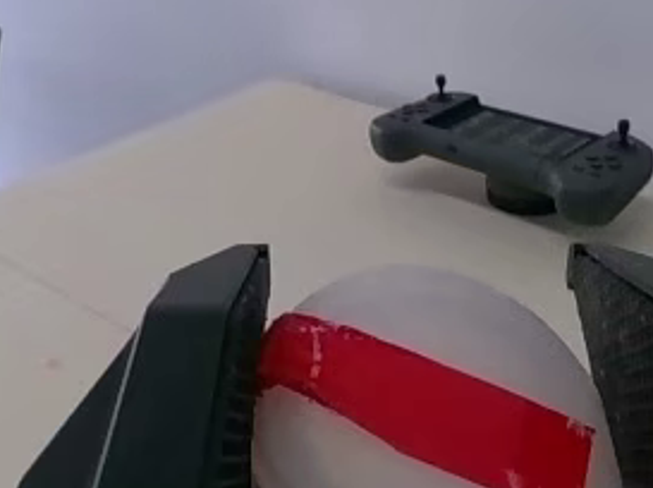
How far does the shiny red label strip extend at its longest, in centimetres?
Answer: Roughly 3.0 centimeters at its longest.
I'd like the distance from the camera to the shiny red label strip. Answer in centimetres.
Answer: I'd estimate 8.0 centimeters.
